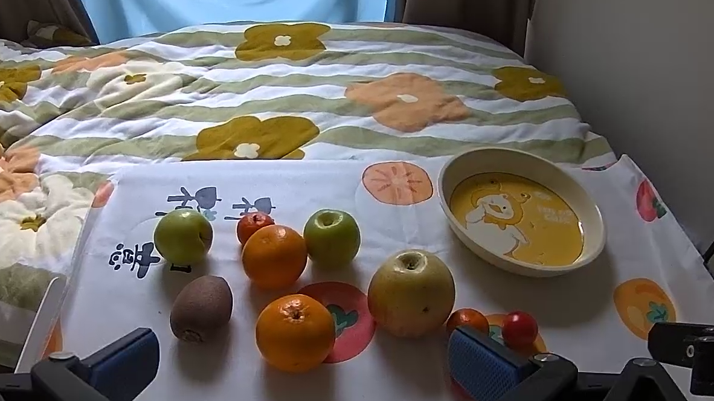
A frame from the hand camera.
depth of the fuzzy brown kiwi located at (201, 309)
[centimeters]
34.9 centimeters.
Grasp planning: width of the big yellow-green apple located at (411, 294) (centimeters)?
7.2 centimeters.
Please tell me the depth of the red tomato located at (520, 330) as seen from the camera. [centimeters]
34.4 centimeters.
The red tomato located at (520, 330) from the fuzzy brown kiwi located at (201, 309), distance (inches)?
10.5 inches.
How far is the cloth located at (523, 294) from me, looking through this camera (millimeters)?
395 millimeters.
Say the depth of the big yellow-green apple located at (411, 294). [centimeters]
33.6 centimeters.
